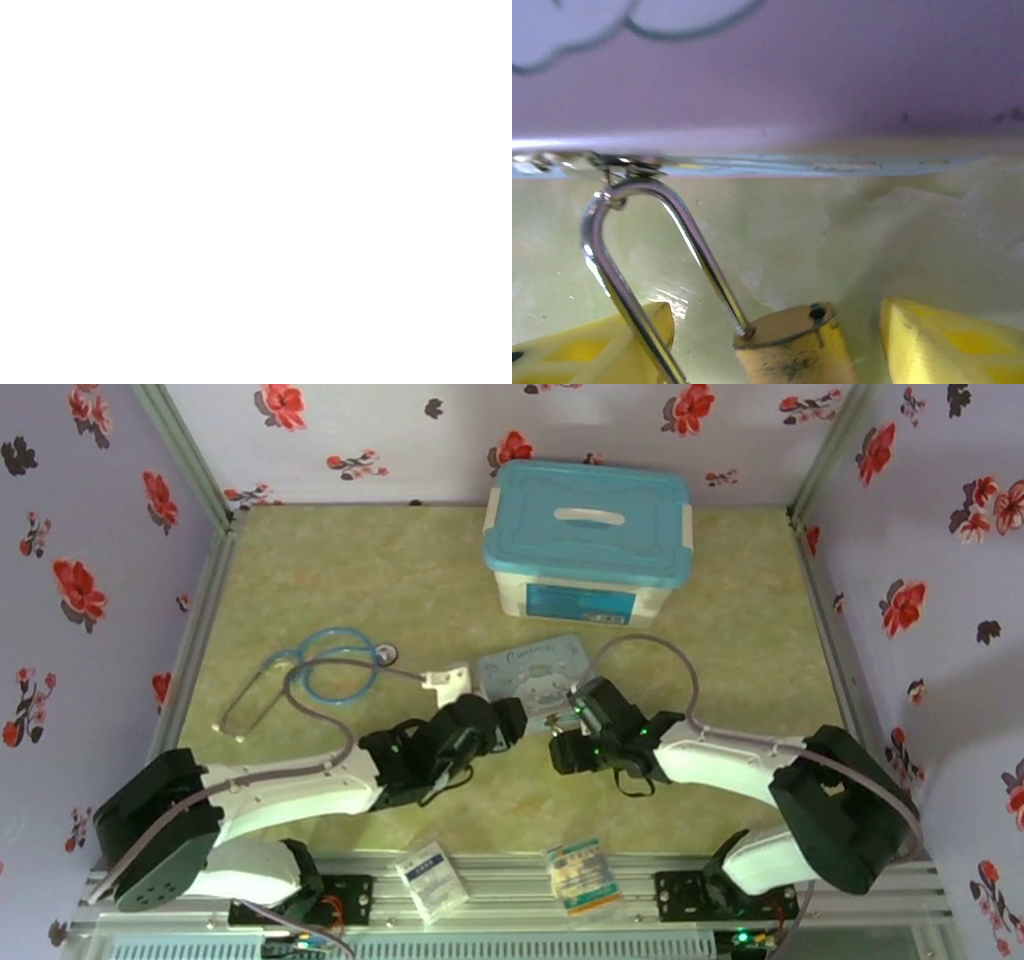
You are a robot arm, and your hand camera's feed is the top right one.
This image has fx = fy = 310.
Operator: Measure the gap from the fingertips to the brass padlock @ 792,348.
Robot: 17 millimeters
